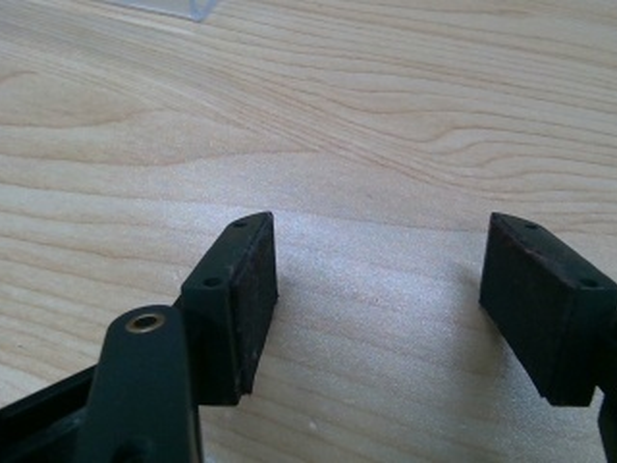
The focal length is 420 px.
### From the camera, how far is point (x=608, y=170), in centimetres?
12.3 cm

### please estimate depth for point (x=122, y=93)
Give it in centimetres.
15.1 cm

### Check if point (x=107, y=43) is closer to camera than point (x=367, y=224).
no

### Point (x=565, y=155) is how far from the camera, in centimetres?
12.6 cm

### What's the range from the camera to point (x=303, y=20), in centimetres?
16.6 cm

